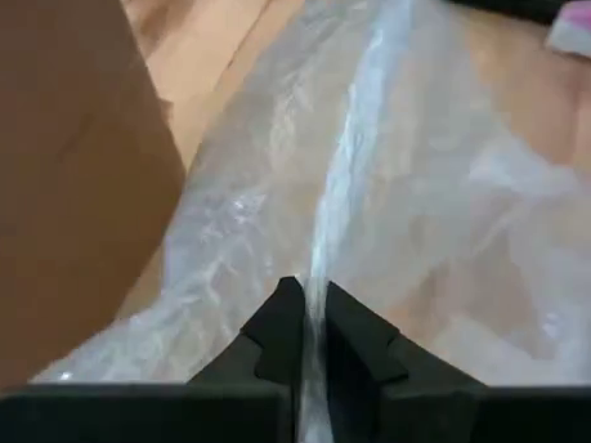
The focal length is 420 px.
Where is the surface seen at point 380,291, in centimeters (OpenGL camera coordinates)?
(7.2, -6.1, -36.5)

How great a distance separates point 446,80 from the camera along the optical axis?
1.581 ft

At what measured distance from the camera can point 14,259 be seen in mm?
221

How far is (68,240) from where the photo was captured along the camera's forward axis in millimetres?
260

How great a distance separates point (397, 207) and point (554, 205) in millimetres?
152

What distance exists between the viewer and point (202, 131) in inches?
17.04

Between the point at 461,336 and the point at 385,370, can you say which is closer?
the point at 385,370

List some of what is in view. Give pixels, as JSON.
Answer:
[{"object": "wrap", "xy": [322, 247]}]

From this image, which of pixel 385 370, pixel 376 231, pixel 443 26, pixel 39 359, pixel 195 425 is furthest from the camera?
pixel 443 26

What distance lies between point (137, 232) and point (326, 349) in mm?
291

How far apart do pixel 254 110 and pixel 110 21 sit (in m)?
0.229

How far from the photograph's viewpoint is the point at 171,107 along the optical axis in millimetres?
444

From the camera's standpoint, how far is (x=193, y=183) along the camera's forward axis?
406 mm

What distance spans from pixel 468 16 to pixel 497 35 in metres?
0.044

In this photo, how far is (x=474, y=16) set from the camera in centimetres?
52.8

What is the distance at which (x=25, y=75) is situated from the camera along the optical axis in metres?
0.184

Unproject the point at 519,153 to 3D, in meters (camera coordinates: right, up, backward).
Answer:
(0.226, 0.069, -0.437)

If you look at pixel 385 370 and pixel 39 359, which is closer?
pixel 385 370
